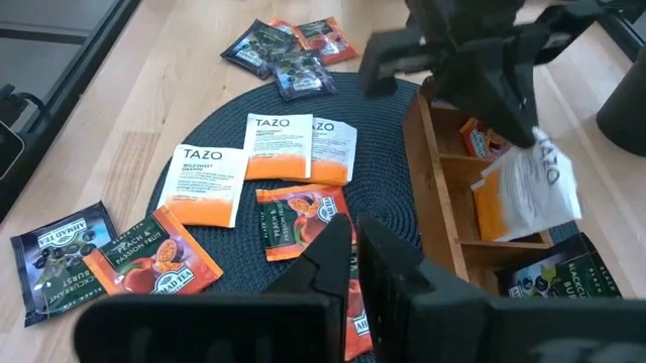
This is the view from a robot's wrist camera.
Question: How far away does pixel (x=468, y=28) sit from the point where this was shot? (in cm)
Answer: 22.8cm

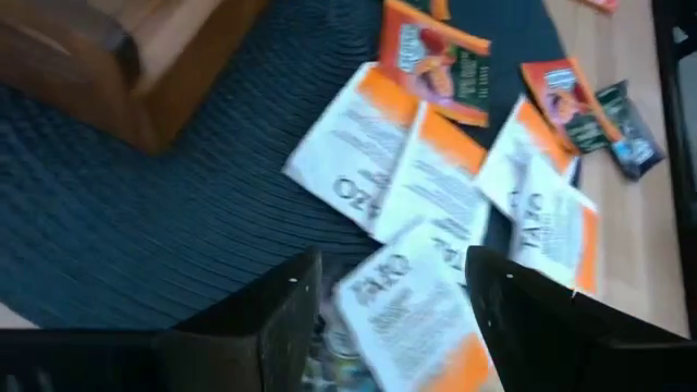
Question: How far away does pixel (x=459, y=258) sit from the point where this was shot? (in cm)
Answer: 9.9cm

